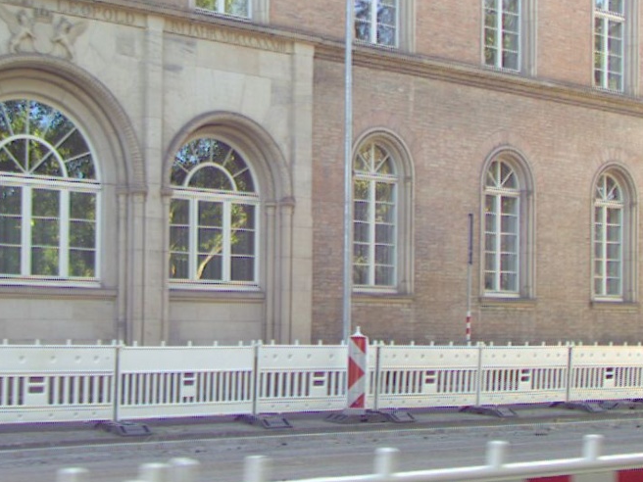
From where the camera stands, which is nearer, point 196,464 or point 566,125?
point 196,464

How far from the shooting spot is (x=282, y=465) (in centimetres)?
966

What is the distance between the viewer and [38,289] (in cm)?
1389

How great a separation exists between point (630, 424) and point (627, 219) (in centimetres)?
777

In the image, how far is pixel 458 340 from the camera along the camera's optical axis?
15.8m

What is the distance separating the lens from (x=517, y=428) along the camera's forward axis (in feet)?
47.4

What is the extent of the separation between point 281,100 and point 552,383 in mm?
6550

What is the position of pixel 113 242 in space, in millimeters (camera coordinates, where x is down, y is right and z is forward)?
(17, -3210, 14623)

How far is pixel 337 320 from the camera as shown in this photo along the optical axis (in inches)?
649

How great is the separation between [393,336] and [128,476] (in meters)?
9.58

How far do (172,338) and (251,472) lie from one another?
6386mm

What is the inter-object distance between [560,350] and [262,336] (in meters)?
6.27

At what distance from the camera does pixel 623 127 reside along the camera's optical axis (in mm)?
22224

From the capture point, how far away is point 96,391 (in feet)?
47.0

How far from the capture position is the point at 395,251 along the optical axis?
1808 cm

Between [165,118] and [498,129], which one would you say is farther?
[498,129]

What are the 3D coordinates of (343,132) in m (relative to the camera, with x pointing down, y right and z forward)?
(-1.79, 0.33, 17.18)

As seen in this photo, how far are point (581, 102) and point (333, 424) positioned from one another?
1087 cm

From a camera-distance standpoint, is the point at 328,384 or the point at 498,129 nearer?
the point at 328,384

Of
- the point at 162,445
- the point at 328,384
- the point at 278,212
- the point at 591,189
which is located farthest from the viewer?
the point at 591,189

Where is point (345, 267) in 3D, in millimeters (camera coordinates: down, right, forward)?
(473, 375, 17356)

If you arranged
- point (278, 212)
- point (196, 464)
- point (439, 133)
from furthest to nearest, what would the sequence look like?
point (439, 133) → point (278, 212) → point (196, 464)

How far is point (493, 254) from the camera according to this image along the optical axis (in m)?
20.1
